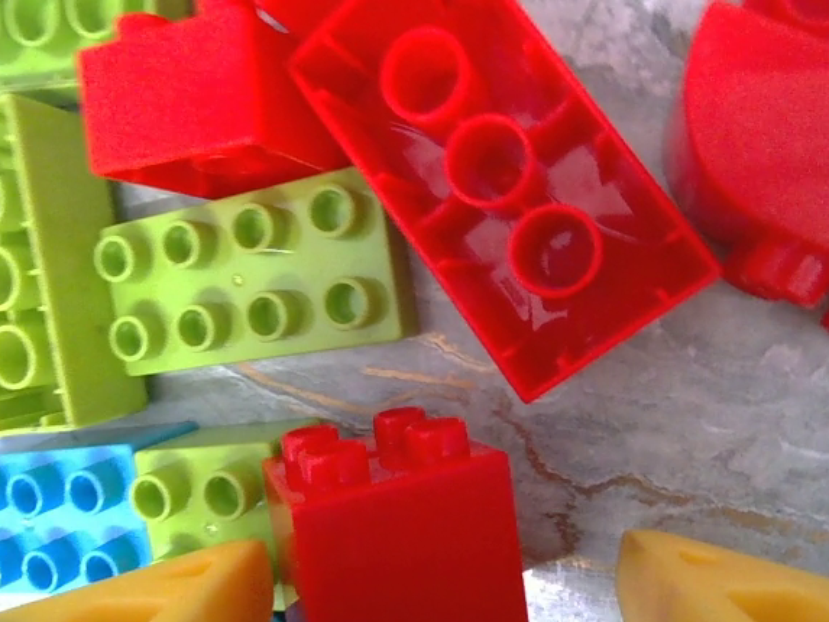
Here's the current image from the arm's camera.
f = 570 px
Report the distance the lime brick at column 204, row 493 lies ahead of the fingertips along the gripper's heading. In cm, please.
1.2 centimeters
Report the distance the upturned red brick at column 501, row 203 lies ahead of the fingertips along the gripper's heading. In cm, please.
1.1 centimeters
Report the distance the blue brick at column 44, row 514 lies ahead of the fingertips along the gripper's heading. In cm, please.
2.4 centimeters
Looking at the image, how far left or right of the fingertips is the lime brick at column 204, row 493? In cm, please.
Left by 4.3 centimeters
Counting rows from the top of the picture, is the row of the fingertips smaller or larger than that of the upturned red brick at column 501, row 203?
Larger
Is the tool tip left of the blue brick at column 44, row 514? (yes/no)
No
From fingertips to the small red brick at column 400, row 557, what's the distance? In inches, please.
0.8 inches
